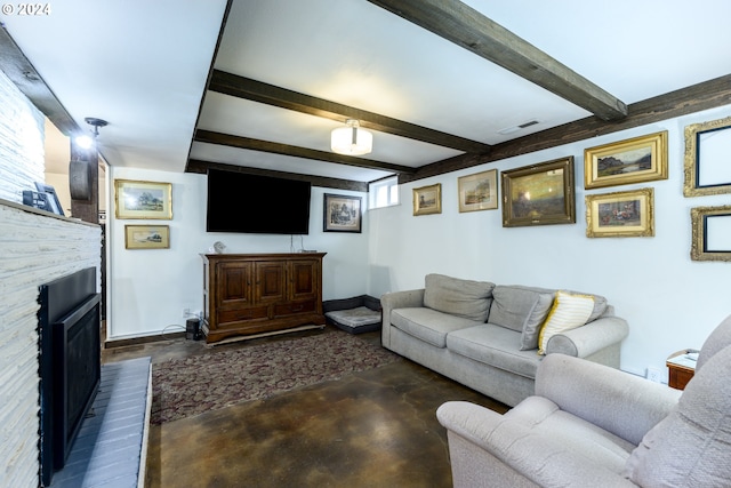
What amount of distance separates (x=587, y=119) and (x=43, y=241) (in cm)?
373

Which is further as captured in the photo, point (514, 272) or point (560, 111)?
point (514, 272)

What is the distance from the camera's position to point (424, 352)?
3131 millimetres

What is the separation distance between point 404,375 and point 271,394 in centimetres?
122

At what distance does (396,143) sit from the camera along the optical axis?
3.60 meters

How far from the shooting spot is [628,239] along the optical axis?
2602 millimetres

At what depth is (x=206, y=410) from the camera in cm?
235

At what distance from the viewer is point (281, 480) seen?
169 cm

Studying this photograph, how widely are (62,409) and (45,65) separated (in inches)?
64.0

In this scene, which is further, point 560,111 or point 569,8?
point 560,111

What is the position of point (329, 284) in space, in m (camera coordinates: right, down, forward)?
(-0.60, 0.67, 5.32)

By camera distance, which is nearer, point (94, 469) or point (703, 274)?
point (94, 469)

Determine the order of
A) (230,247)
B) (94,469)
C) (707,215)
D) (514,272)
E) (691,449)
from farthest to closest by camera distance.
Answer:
(230,247) → (514,272) → (707,215) → (94,469) → (691,449)

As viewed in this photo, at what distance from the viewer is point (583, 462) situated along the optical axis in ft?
3.13

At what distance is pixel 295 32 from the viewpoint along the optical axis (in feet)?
5.47

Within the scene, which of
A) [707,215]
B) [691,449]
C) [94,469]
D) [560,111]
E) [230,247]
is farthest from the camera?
[230,247]

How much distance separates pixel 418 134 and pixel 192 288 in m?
3.49

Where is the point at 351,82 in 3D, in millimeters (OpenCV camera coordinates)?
(-98, -1110, 2191)

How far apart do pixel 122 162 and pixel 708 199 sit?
17.6 feet

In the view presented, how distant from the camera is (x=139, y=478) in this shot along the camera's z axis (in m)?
1.34

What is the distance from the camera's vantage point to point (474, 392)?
8.71 ft

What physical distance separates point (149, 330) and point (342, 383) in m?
2.76

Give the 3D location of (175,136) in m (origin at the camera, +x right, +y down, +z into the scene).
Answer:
(-1.62, -0.92, 2.72)
